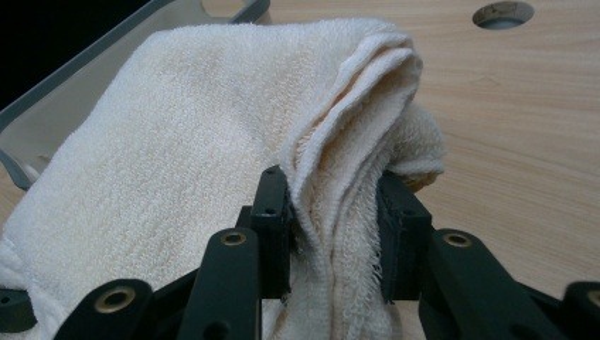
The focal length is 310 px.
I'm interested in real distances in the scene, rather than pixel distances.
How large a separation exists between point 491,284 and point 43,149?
407 mm

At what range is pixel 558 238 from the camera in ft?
0.532

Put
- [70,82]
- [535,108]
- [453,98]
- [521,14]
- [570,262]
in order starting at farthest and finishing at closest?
[70,82]
[521,14]
[453,98]
[535,108]
[570,262]

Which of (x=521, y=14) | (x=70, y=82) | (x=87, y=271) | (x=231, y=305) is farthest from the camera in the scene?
(x=70, y=82)

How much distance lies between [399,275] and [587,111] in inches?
8.54

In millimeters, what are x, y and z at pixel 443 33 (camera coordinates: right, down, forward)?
(142, -135, 299)

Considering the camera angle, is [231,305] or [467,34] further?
[467,34]

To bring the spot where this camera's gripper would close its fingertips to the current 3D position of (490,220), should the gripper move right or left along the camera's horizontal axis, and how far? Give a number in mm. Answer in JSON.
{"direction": "right", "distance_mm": 103}

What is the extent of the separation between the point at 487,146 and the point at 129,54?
1.285ft

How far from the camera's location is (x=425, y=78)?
0.880 feet

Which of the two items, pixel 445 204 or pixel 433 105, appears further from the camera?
pixel 433 105

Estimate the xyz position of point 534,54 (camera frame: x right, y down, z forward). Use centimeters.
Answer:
(19.0, -9.4, 24.5)

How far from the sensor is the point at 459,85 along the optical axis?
0.251 metres

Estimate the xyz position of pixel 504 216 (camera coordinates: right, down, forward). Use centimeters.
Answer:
(12.0, 2.6, 17.8)

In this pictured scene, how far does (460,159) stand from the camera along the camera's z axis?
209 millimetres

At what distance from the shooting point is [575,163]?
18.3 centimetres

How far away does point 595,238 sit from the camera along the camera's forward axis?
15.7cm

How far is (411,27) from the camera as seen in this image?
0.322 m

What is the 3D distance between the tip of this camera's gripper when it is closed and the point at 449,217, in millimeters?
114

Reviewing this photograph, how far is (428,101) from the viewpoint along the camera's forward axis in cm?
25.1

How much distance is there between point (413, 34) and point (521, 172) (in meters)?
0.187

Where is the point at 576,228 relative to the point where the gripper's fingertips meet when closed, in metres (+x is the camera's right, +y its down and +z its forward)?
(0.139, 0.023, 0.050)

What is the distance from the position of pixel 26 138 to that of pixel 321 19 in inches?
14.14

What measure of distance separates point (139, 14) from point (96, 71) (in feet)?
0.283

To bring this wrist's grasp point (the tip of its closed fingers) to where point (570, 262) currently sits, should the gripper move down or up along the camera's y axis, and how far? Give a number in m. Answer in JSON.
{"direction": "down", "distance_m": 0.038}

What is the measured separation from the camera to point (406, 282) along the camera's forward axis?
77 millimetres

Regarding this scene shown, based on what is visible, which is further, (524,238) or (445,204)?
(445,204)
